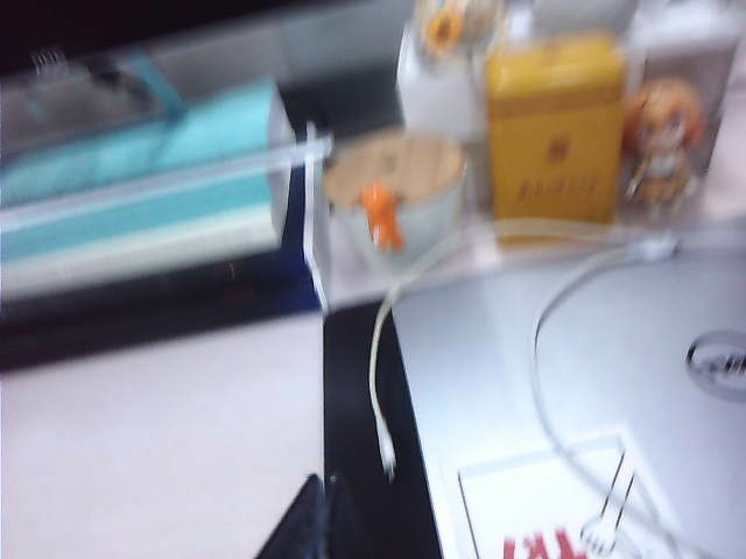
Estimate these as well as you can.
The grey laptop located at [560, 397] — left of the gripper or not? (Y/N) N
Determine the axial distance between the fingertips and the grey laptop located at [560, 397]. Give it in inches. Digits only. 5.6
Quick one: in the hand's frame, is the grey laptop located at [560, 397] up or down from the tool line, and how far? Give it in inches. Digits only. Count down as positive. 4.5
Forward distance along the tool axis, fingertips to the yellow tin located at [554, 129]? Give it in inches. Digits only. 11.2
